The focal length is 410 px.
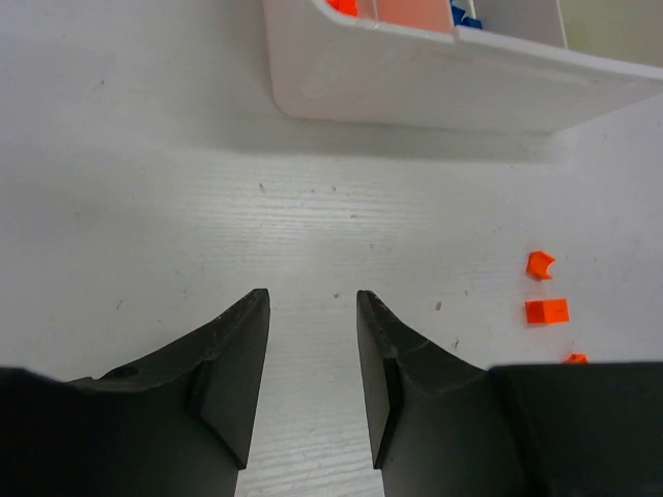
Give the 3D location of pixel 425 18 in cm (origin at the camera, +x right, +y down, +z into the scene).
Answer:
(5.0, -12.8, 21.8)

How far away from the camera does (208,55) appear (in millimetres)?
222

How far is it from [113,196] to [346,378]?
0.499ft

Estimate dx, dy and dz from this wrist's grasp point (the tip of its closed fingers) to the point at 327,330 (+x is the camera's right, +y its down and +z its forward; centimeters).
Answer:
(0.2, 2.6, 7.6)

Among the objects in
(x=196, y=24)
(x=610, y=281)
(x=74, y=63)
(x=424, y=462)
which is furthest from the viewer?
(x=610, y=281)

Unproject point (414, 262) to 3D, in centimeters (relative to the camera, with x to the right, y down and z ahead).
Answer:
(5.1, 0.5, 25.4)

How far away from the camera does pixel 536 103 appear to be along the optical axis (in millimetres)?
246

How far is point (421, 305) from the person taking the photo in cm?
25.2

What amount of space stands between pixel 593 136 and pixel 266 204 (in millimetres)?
299

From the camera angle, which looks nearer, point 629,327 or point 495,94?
point 495,94

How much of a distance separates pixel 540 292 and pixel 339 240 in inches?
6.38

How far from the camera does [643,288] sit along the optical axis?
342 millimetres

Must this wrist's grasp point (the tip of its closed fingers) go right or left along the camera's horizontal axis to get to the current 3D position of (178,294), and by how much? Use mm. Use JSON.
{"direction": "left", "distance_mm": 70}

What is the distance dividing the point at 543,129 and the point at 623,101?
0.174ft

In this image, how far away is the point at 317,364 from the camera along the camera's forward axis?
0.721ft

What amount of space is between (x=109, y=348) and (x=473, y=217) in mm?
231

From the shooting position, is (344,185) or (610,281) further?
(610,281)

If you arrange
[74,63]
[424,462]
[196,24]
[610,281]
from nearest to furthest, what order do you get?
1. [424,462]
2. [74,63]
3. [196,24]
4. [610,281]

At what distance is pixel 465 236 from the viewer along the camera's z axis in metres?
0.274

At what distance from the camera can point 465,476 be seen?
46 millimetres

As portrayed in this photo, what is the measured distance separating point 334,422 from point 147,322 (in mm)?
110

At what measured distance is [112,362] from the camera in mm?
182

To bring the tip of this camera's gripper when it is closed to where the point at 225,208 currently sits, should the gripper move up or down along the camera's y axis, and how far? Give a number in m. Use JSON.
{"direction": "up", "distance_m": 0.040}

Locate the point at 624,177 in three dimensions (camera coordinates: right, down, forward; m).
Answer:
(0.257, -0.068, 0.355)

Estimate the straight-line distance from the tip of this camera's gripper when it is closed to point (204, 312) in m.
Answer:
0.079

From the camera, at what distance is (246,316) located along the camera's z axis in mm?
113

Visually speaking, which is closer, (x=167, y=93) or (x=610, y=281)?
(x=167, y=93)
